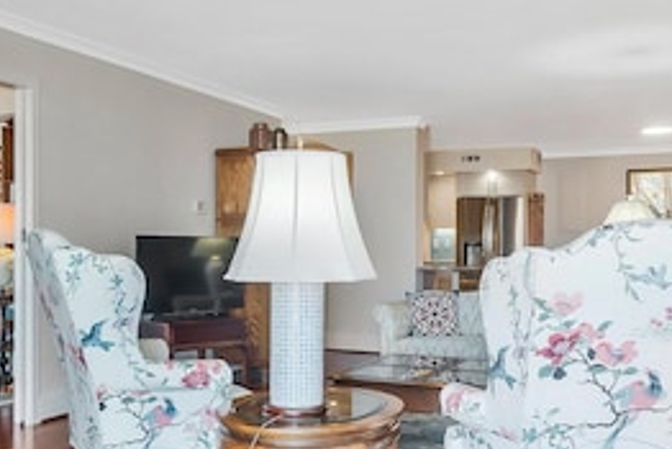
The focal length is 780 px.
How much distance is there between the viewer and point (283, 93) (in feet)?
21.3

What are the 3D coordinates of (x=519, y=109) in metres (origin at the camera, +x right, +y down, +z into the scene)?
(1.66, -1.04, 7.13)

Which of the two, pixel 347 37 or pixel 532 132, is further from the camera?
pixel 532 132

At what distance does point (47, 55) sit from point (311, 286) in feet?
10.3

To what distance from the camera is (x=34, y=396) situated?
15.1 ft

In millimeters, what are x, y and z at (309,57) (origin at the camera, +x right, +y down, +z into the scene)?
(-182, -1121, 5336)

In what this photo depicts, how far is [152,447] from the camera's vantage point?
2.73 meters

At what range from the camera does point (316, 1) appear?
163 inches

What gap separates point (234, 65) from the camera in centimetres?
555

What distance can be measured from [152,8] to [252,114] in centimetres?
264

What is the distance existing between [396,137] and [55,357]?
158 inches

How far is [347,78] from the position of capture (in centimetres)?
590

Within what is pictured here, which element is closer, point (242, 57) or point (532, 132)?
point (242, 57)

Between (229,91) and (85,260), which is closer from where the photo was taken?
(85,260)

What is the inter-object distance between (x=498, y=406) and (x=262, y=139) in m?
4.51

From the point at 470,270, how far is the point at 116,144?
4.95 m

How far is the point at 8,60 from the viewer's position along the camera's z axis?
448 cm

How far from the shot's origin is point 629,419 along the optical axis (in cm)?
185

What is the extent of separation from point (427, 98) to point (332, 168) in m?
4.43

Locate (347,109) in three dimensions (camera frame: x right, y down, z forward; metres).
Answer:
(0.10, -1.03, 7.10)

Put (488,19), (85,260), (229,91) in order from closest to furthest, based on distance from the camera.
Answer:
(85,260)
(488,19)
(229,91)

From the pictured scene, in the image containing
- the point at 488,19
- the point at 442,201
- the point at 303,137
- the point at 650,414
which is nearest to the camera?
the point at 650,414

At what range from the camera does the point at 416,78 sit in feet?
19.3
